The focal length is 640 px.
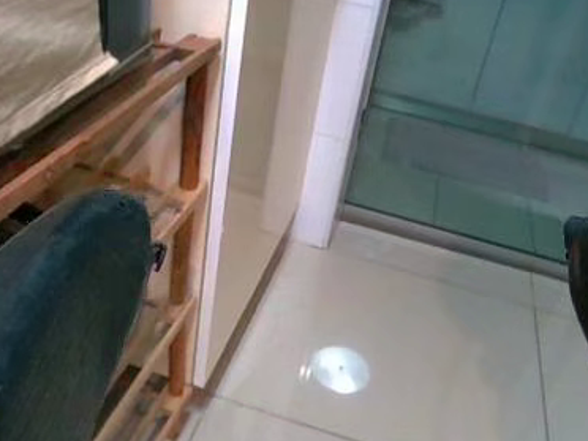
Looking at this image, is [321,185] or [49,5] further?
[321,185]

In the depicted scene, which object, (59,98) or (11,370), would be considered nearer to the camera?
(11,370)

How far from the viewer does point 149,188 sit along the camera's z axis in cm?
69.8

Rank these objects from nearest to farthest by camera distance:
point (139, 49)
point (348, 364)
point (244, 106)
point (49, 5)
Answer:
1. point (49, 5)
2. point (139, 49)
3. point (244, 106)
4. point (348, 364)

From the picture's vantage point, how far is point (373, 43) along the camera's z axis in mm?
1106

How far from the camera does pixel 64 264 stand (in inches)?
2.89

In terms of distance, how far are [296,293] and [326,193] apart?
0.642ft

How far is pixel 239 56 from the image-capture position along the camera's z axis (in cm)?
66.8

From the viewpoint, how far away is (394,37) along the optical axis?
1.225 m

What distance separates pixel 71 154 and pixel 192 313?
0.454 metres

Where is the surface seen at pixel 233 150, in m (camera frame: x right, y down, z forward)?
(-0.070, -0.082, 0.744)

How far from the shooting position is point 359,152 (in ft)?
4.453

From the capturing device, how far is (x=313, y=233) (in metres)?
1.274

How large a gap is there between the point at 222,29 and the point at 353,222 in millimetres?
804

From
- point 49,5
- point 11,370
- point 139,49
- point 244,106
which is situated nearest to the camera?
point 11,370

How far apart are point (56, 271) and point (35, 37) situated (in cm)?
34.9

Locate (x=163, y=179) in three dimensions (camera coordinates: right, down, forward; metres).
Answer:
(-0.144, -0.047, 0.710)

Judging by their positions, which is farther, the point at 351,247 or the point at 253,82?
the point at 351,247

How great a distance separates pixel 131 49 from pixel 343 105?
662 mm

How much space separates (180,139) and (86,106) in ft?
0.767

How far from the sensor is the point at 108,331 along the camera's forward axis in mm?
84

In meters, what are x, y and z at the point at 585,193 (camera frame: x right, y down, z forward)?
(0.590, -0.055, 1.275)

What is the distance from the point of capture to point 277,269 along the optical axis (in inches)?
49.60
